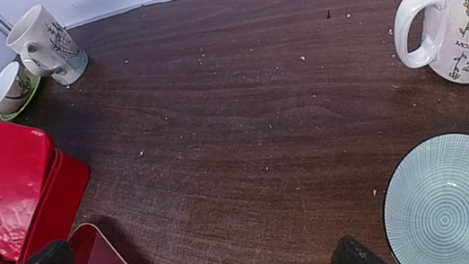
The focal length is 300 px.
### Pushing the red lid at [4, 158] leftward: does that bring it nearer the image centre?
No.

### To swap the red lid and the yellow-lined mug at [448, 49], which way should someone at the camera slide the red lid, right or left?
Right.

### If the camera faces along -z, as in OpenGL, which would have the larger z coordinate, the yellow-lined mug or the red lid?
The yellow-lined mug.

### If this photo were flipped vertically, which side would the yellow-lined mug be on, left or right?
Right.

